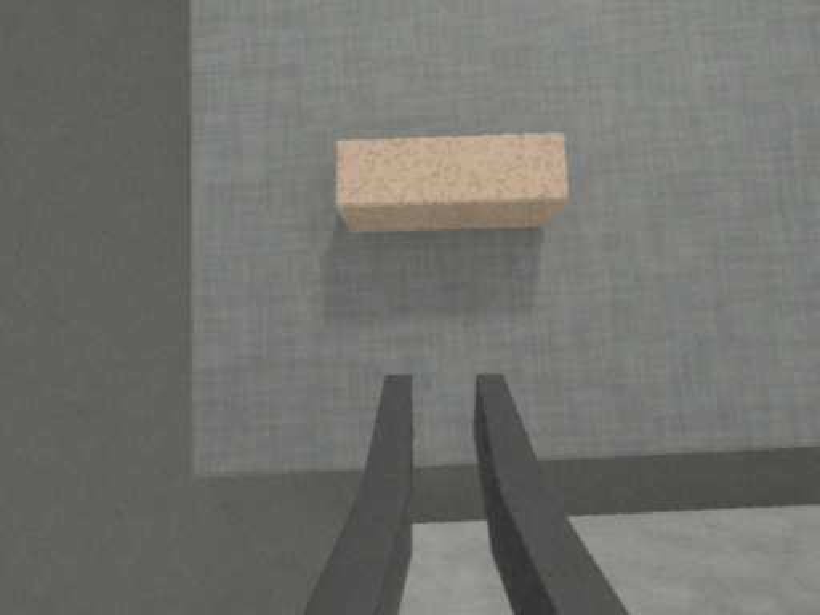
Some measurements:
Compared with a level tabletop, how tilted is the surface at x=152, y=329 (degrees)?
0 deg

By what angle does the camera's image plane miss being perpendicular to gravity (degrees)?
7 deg

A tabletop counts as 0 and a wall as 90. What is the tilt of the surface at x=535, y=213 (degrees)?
90 deg

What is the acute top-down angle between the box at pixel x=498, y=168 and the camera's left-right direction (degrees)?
1 deg

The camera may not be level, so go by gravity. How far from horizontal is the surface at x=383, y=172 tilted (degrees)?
0 deg

